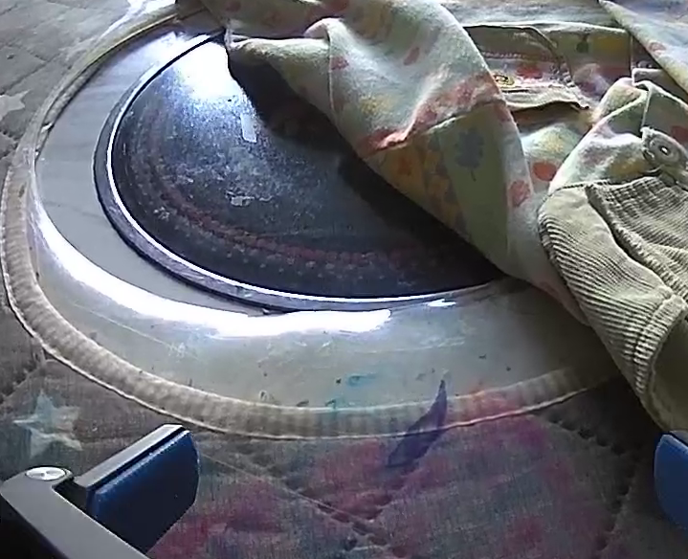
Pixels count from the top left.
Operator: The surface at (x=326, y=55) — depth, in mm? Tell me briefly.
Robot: The estimated depth of the surface at (x=326, y=55) from the camera is 292 millimetres.
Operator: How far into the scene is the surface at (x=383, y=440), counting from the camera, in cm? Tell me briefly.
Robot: The z-distance from the camera to the surface at (x=383, y=440) is 18.3 centimetres.
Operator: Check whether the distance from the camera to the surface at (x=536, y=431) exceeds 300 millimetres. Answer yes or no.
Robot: No.
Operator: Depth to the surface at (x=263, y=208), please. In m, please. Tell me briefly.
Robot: The distance between the lens and the surface at (x=263, y=208) is 0.258 metres.
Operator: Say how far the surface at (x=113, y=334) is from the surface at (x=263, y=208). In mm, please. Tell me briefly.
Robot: The surface at (x=113, y=334) and the surface at (x=263, y=208) are 74 millimetres apart.
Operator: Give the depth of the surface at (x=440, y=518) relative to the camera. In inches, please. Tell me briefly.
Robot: In camera coordinates, the surface at (x=440, y=518) has a depth of 6.5 inches.
